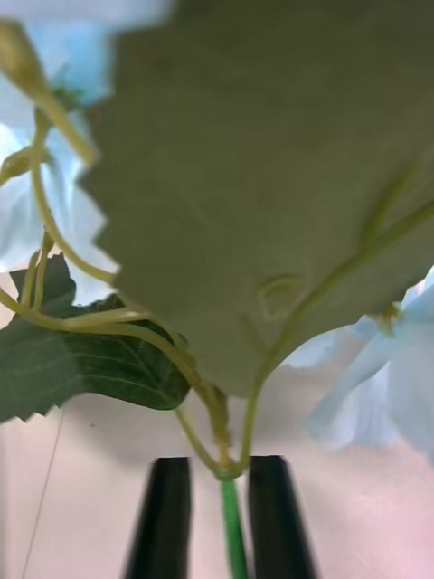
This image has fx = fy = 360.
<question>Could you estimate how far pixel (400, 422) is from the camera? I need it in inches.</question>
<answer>4.6 inches</answer>
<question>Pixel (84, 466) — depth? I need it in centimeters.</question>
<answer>13.5 centimeters</answer>
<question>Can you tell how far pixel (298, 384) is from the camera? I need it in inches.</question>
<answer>5.0 inches</answer>
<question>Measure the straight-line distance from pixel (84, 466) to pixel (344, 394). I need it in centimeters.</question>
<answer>10.1 centimeters</answer>
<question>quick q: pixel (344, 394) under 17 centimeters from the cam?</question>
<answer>yes</answer>
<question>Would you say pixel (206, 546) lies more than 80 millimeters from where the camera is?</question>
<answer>yes</answer>
